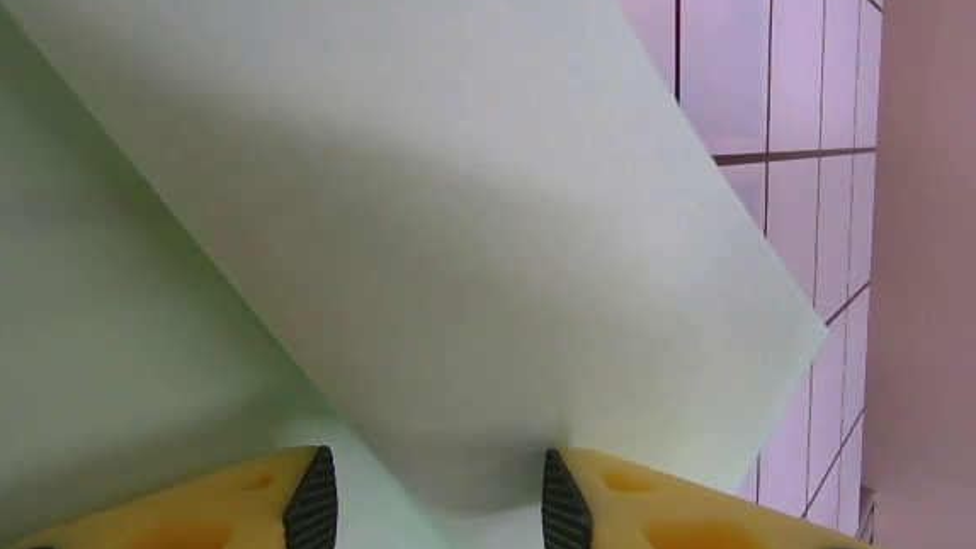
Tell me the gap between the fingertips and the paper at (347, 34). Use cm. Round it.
6 cm

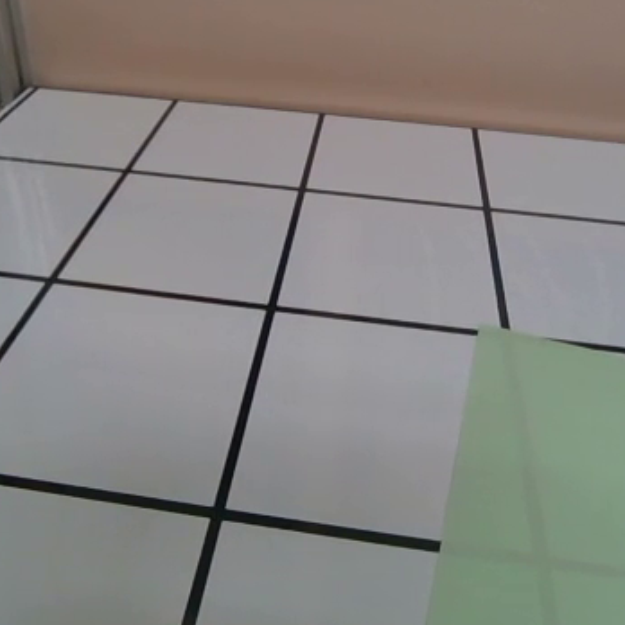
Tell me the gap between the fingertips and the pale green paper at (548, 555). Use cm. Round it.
16 cm

